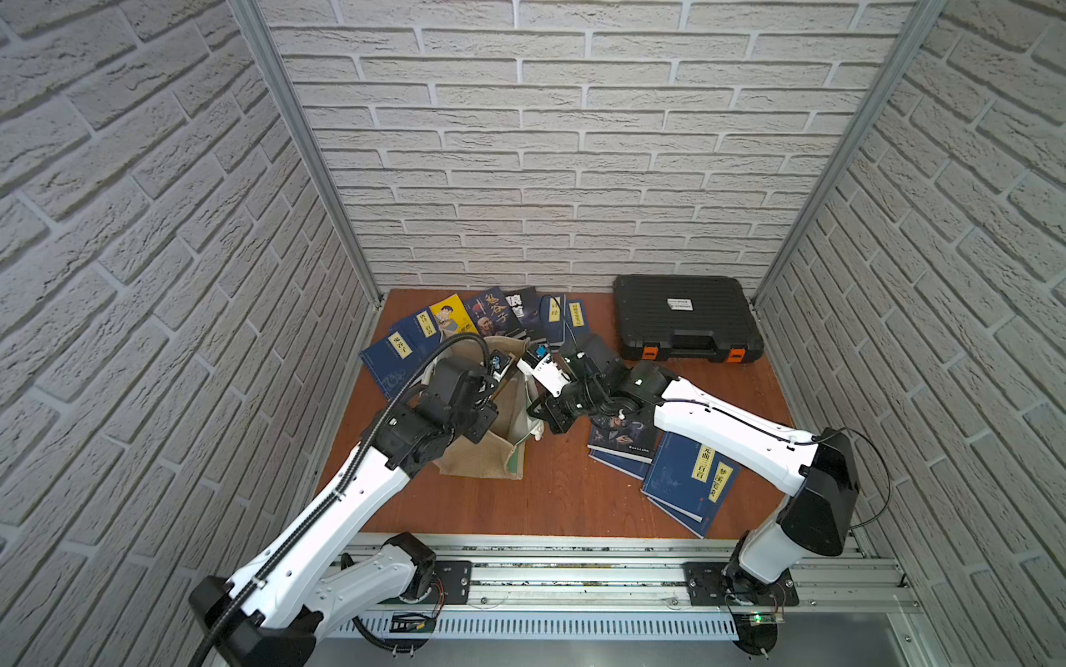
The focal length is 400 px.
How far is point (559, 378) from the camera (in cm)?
67.5
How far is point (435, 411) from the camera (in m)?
0.53
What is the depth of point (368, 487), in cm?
44.4
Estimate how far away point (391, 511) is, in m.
0.84
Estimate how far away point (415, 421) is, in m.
0.49
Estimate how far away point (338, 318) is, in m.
1.07
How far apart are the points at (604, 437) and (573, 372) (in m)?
0.37
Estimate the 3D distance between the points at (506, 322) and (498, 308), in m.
0.06
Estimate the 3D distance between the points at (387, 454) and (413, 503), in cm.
45.6
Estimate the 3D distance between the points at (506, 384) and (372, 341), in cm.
49.4
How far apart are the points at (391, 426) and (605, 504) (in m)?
0.54
